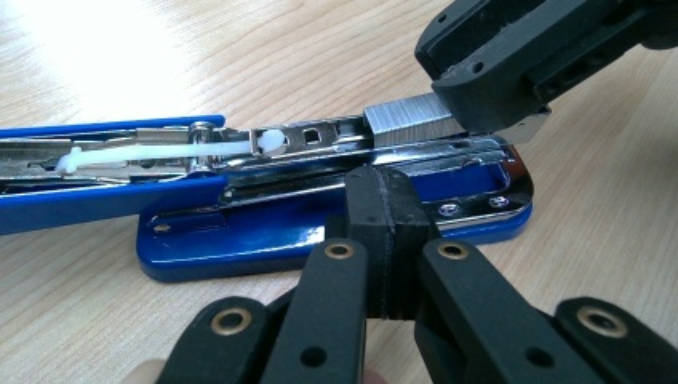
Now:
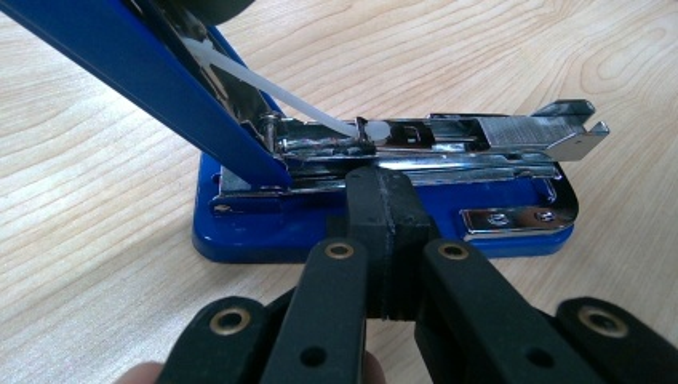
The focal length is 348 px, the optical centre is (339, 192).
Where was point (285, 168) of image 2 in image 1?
[224, 181]
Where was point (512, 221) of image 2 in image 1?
[465, 210]
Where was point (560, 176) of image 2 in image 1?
[512, 160]
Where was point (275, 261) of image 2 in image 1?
[225, 274]
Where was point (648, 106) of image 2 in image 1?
[610, 76]
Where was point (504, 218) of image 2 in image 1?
[456, 208]
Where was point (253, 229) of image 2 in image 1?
[197, 244]
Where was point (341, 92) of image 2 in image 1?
[293, 93]
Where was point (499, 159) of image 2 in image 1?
[446, 148]
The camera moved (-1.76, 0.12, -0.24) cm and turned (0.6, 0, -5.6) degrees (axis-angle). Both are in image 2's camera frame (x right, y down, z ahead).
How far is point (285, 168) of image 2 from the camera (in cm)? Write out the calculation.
Match in image 1: (224, 181)
Lens distortion: small
Without the rotation = (224, 181) rotated by (-0.6, 0, 5.6) degrees = (225, 173)
Shift in x = 225 - 285 = -60 px
Pixels from centre = 225 - 339 = -114 px
Depth = (focal length · move right - pixels from centre · move ahead) / shift = (348 · (-1.76) - (-114) · (-0.24)) / (-60) = (-612.48 - 27.36) / (-60) = -639.84 / (-60) = 10.7 cm
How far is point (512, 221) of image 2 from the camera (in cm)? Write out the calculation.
Match in image 1: (465, 210)
Lens distortion: small
Without the rotation = (465, 210) rotated by (-0.6, 0, 5.6) degrees = (463, 226)
Shift in x = 463 - 512 = -49 px
Pixels from centre = 463 - 339 = 124 px
Depth = (focal length · move right - pixels from centre · move ahead) / shift = (348 · (-1.76) - 124 · (-0.24)) / (-49) = (-612.48 - (-29.76)) / (-49) = -582.72 / (-49) = 11.9 cm
